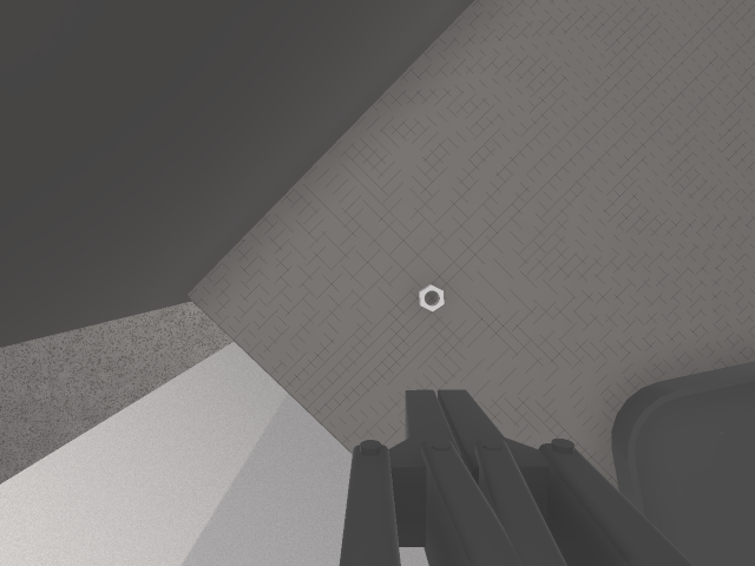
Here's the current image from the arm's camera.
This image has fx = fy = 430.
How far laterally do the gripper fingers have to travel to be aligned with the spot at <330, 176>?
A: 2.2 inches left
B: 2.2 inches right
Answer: A
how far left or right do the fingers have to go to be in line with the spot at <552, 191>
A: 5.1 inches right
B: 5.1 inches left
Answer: A
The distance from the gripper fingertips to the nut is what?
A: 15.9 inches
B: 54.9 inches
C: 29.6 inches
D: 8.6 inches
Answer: D
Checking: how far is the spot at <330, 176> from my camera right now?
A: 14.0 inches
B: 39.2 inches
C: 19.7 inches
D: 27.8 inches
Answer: A
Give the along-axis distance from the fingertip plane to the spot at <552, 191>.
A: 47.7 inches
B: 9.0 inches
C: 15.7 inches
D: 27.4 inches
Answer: B
